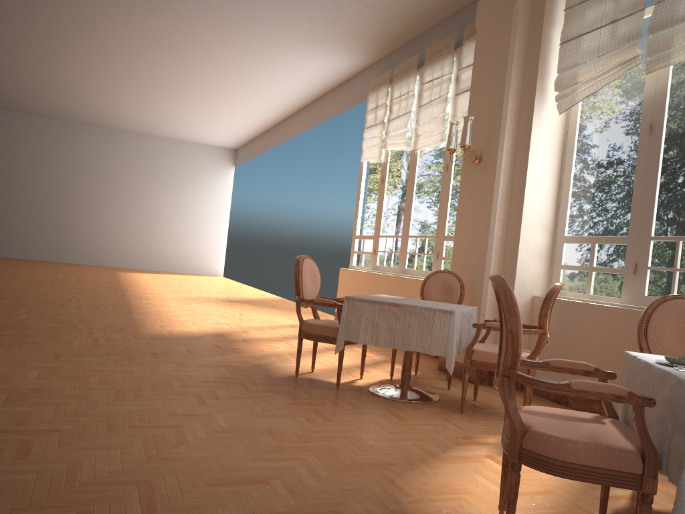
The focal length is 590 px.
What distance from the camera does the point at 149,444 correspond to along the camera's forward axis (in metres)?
2.69

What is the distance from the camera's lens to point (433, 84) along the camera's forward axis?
7080mm

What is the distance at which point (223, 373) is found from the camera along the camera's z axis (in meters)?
4.35

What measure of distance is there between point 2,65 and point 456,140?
10.4 metres

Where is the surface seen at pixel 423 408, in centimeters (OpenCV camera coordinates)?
(53, 96, 394)

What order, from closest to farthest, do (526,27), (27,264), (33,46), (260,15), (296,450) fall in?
(296,450)
(526,27)
(260,15)
(33,46)
(27,264)

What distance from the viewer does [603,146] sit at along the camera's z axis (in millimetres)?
4611

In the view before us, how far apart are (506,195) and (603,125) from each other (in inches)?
35.8

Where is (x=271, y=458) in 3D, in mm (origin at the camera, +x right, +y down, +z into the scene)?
(-321, 874, 2675)

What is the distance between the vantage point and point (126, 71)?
1114 centimetres

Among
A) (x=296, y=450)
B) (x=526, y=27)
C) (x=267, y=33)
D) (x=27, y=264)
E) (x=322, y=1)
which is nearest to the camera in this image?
(x=296, y=450)

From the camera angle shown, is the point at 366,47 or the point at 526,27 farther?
the point at 366,47

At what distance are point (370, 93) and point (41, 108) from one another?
10.6 meters

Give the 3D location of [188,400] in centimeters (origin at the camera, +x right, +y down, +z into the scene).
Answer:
(-91, 80, 350)

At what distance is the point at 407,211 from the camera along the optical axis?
747 centimetres

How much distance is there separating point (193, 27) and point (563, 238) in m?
6.19

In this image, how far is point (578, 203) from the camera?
480 cm

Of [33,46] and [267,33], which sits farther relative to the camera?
[33,46]

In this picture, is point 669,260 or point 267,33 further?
point 267,33

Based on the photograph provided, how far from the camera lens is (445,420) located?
368 cm

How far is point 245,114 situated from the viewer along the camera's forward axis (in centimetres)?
1361

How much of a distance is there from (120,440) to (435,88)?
563cm

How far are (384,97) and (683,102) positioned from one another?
4858 mm
